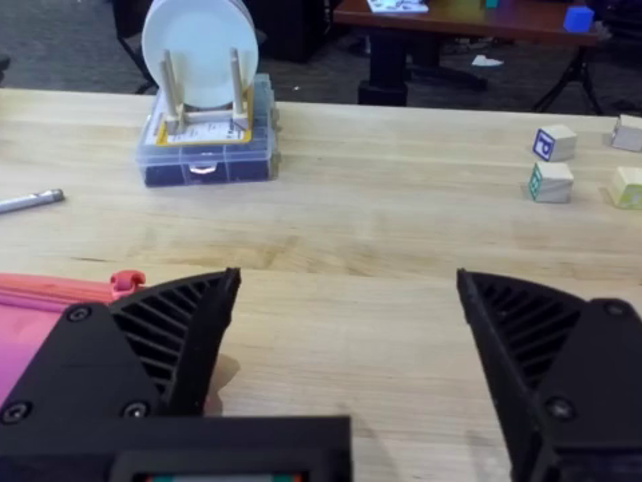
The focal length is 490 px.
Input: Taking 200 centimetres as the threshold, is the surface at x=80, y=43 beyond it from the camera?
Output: Yes.
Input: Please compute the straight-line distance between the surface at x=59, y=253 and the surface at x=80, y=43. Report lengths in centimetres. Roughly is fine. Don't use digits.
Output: Three hundred five centimetres.
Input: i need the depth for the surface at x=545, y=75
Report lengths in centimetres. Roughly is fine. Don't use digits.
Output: Two hundred sixty centimetres.
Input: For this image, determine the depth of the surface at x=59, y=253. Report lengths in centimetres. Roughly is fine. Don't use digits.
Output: Forty-three centimetres.
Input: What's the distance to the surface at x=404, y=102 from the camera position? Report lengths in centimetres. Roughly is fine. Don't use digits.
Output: One hundred forty-eight centimetres.
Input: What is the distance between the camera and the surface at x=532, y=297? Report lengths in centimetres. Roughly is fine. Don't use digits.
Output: Fifteen centimetres.
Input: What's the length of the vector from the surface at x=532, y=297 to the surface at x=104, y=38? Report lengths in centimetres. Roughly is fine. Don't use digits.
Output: Three hundred forty-four centimetres.
